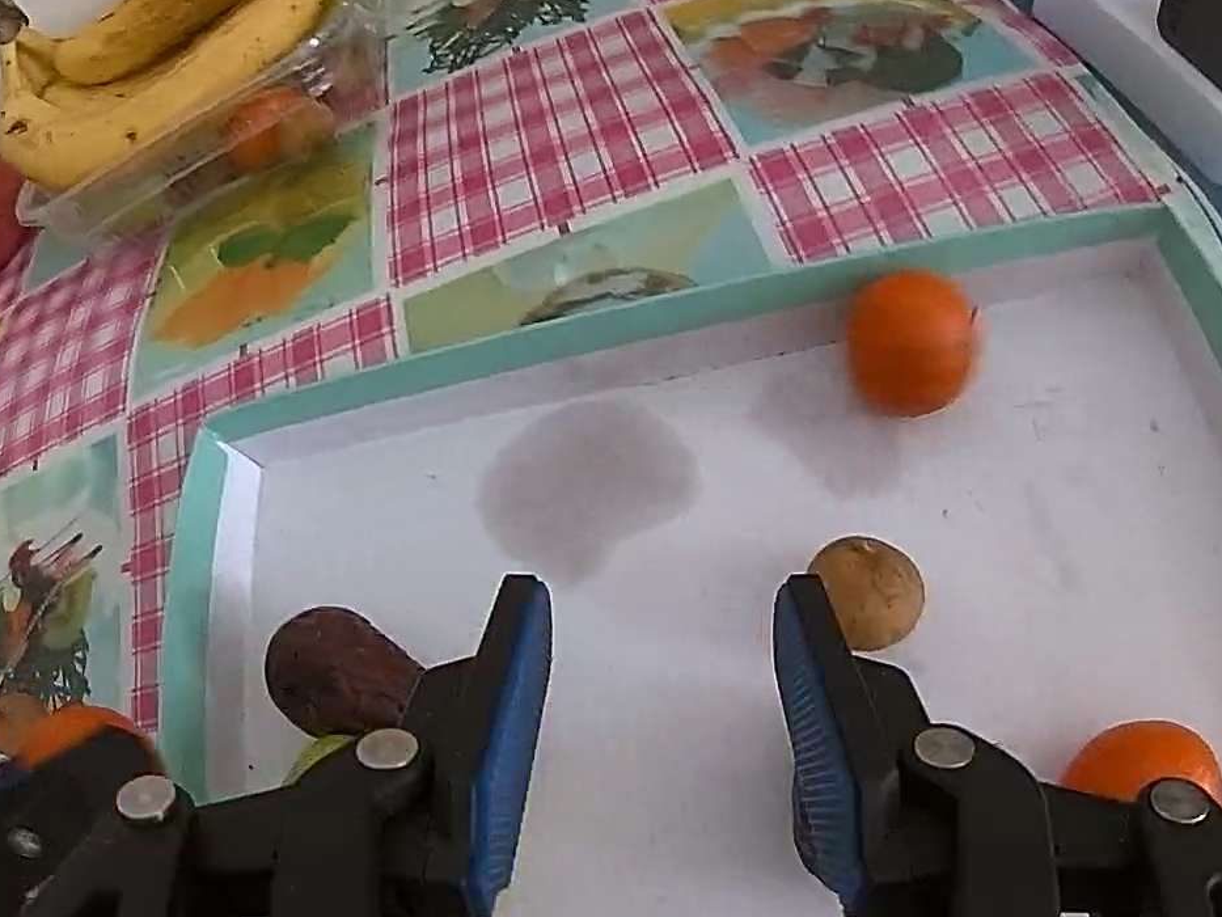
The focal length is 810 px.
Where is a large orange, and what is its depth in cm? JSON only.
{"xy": [908, 322], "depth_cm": 17.7}
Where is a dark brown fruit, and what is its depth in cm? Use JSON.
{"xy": [333, 671], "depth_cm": 16.2}
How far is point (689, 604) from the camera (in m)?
0.189
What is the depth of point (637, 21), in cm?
31.5
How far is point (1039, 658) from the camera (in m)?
0.164
